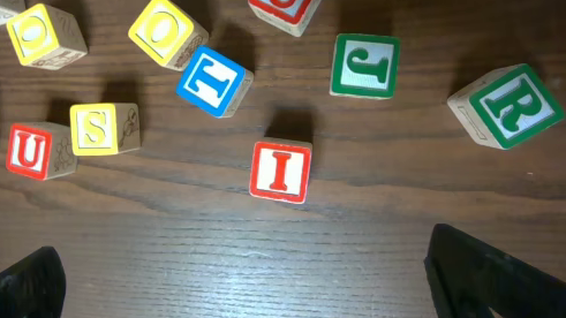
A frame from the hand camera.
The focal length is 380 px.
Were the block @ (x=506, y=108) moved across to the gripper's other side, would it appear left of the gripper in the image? Yes
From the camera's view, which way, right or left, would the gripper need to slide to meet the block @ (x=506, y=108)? Right
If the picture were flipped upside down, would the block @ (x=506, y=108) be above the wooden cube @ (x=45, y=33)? Yes
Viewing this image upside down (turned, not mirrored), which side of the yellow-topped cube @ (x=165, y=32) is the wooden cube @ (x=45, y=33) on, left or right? Right
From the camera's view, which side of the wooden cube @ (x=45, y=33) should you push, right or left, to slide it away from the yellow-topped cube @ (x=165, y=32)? Right
